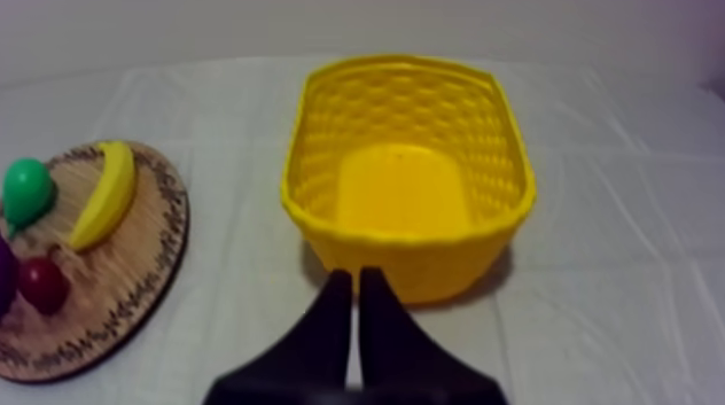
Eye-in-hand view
* **estimated depth of the spot at (344, 216):** 41.5 centimeters
* **the basket at (408, 171) camera distance:** 45.6 centimeters
* **nearer item, the spot at (173, 220) vs the spot at (711, 123):** The spot at (173, 220)
* **lens-to-board at (148, 293) distance:** 34.6 centimeters
* **nearer the camera, the spot at (647, 133) or the banana at (103, 194):** The banana at (103, 194)
* **measured depth of the spot at (567, 12):** 56.5 centimeters
